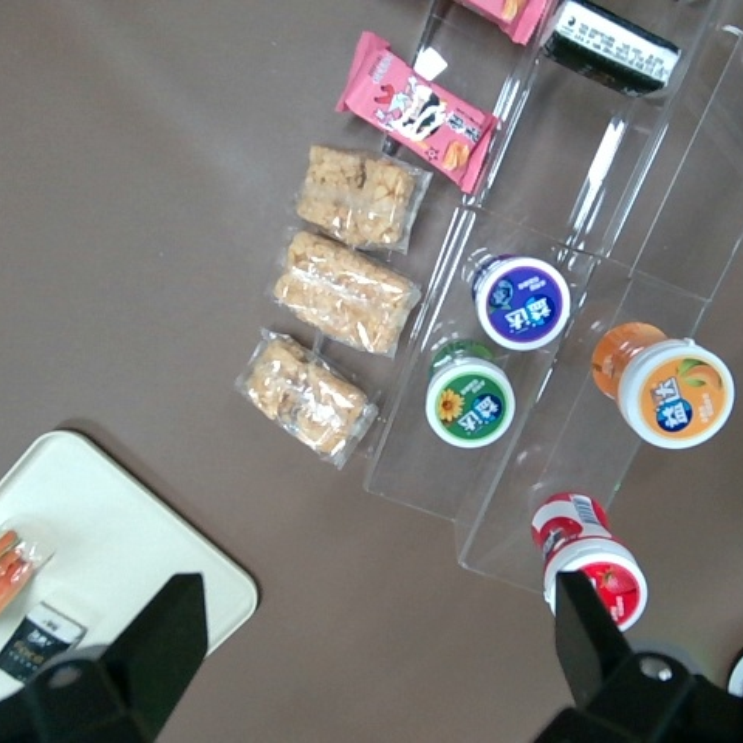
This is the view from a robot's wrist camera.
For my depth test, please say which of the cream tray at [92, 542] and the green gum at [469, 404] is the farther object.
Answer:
the cream tray
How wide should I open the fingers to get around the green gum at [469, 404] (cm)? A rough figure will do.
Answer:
approximately 5cm
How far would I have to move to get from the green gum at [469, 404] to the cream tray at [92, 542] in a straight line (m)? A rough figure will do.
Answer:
approximately 0.45m
